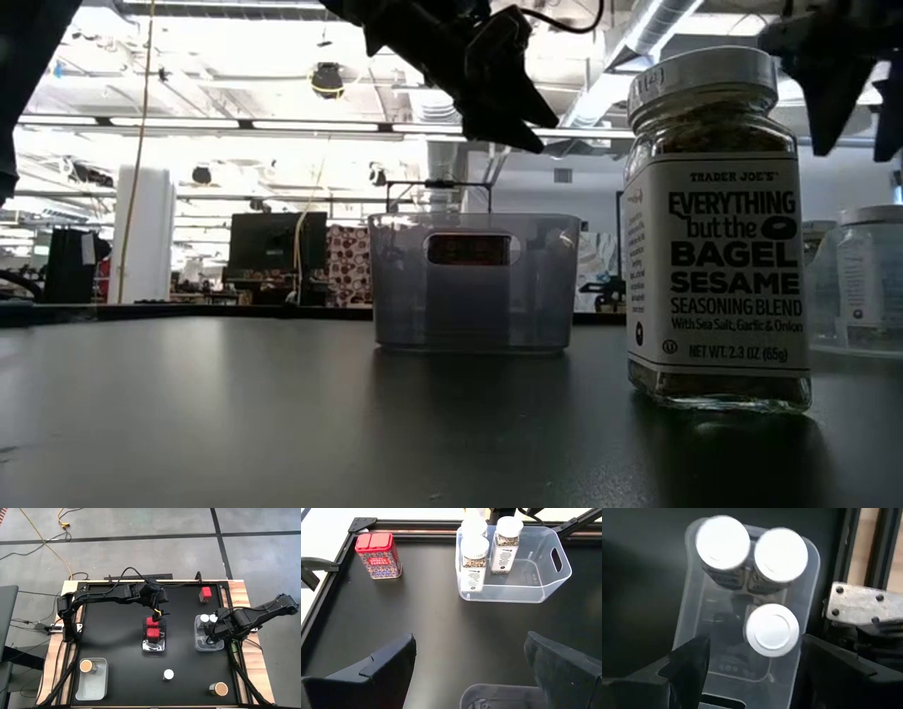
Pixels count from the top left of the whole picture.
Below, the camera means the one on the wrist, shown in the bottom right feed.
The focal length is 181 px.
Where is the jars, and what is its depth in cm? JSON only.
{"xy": [772, 629], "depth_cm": 14.7}
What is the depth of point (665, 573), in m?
0.262
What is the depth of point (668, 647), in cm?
26.4
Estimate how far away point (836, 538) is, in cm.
25.8
